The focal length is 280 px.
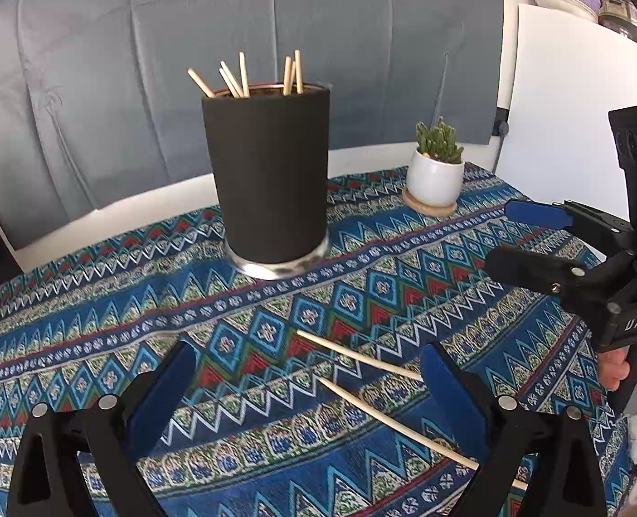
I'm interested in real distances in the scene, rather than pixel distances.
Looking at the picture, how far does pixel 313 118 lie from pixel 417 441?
0.240 meters

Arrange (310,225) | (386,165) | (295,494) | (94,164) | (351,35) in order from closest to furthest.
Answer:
(295,494) → (310,225) → (94,164) → (351,35) → (386,165)

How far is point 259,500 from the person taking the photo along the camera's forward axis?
0.390ft

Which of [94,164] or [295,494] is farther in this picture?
[94,164]

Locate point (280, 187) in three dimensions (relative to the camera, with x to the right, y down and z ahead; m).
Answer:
(-0.029, -0.056, 0.215)

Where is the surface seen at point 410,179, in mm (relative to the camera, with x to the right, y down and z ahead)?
(125, -108, 355)

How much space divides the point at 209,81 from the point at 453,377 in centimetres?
44.0

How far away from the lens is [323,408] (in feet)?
0.557

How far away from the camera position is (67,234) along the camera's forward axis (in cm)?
34.9

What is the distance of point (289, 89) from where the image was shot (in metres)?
0.232

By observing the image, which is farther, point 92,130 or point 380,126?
point 380,126

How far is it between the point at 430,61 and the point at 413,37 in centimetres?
6.7

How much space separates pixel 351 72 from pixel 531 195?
614 mm

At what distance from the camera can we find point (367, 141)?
50.9 cm

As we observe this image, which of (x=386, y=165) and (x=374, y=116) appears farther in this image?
(x=386, y=165)

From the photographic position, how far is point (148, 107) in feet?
1.018

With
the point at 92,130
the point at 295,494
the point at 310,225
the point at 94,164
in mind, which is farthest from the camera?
the point at 94,164

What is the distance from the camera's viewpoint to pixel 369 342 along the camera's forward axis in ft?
0.693

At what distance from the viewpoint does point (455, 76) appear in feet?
1.547

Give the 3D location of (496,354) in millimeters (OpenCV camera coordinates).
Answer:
(155, 81, 197)

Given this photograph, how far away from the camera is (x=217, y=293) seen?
0.245 meters

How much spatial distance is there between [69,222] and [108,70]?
27.1cm

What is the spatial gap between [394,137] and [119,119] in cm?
50.6
